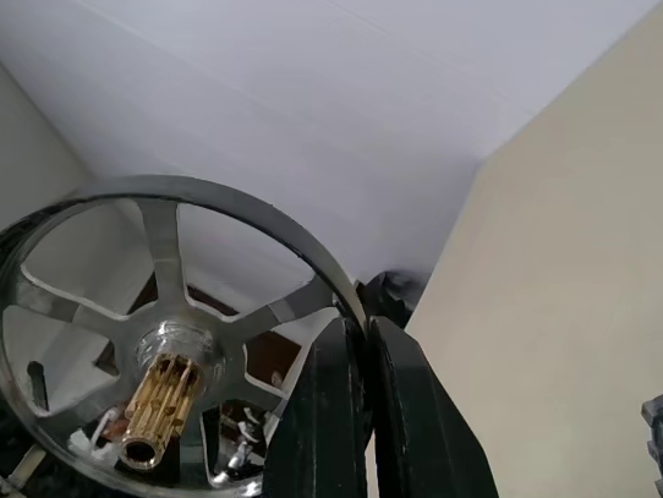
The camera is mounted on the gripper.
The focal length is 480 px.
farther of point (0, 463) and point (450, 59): point (450, 59)
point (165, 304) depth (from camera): 10 cm
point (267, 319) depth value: 10 cm
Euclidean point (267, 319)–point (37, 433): 6 cm
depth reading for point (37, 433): 11 cm
